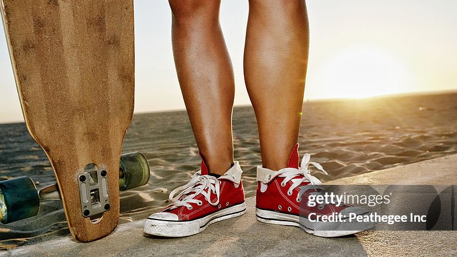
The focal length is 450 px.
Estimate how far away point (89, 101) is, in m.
0.720
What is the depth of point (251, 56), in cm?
74.5
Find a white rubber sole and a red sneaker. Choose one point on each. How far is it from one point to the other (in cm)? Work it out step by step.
White rubber sole: at (309, 230), depth: about 66.7 cm
Red sneaker: at (290, 198), depth: about 71.4 cm
Gap across the image: about 4.7 cm
Depth gap = 71.4 - 66.7 = 4.7 cm
Straight-line distance = sqrt(gap across the image^2 + depth gap^2) = sqrt(4.7^2 + 4.7^2) = 6.6 cm
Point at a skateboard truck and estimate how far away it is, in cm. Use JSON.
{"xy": [90, 188], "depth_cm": 71.3}
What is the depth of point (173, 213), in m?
0.702
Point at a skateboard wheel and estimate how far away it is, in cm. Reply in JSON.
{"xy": [15, 199], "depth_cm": 69.6}
